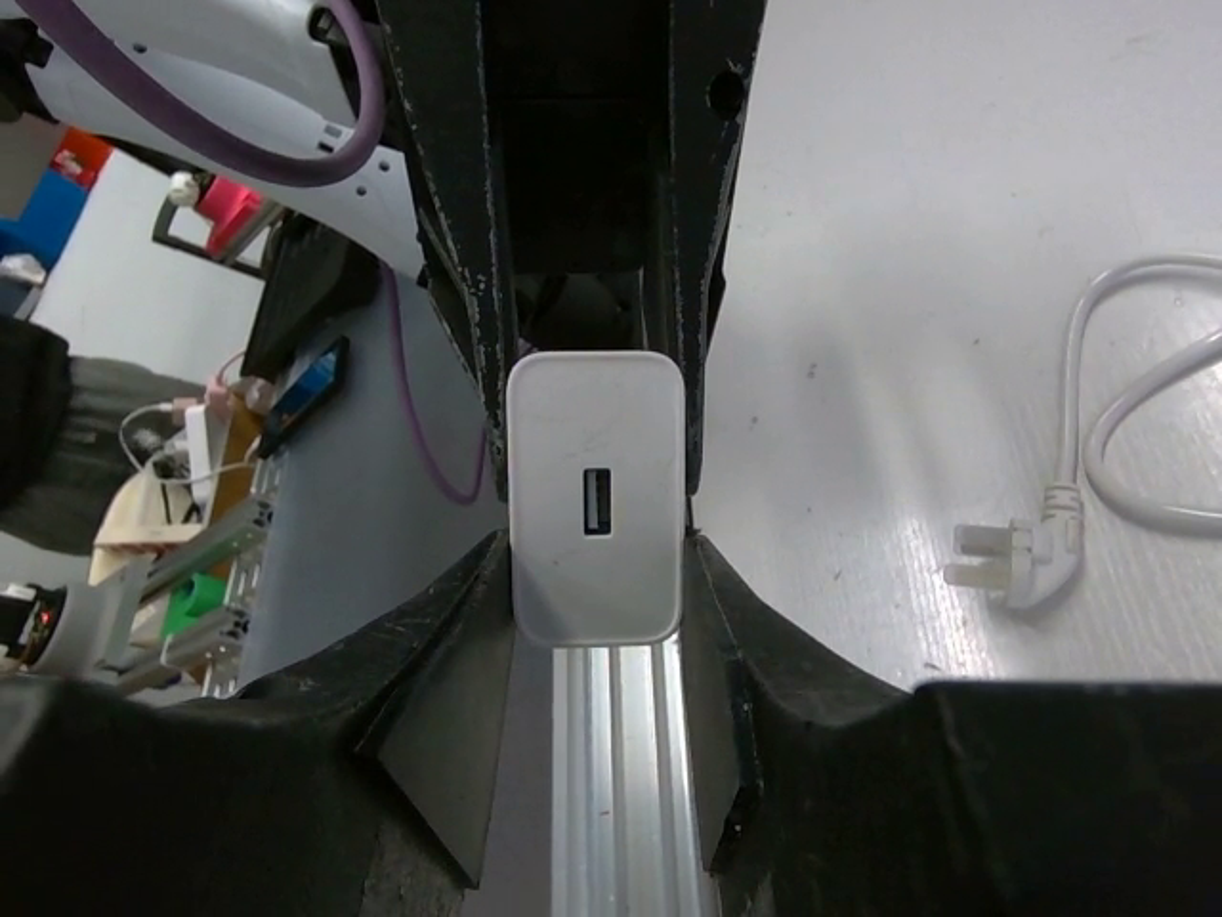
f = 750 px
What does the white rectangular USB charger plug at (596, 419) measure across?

Side to side, the width of the white rectangular USB charger plug at (596, 419) is about 3.1 cm.

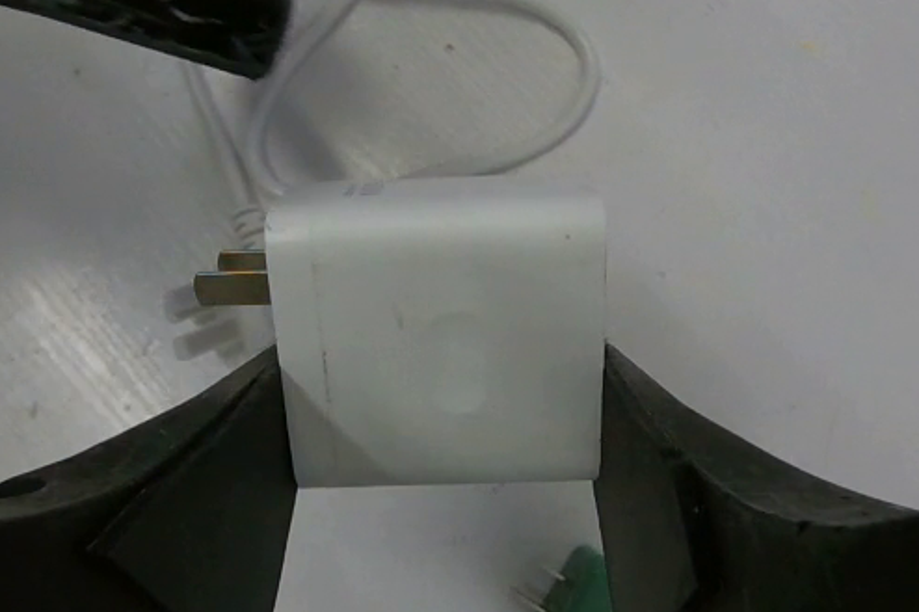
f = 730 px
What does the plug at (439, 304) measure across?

Side to side, the width of the plug at (439, 304) is about 5.4 cm.

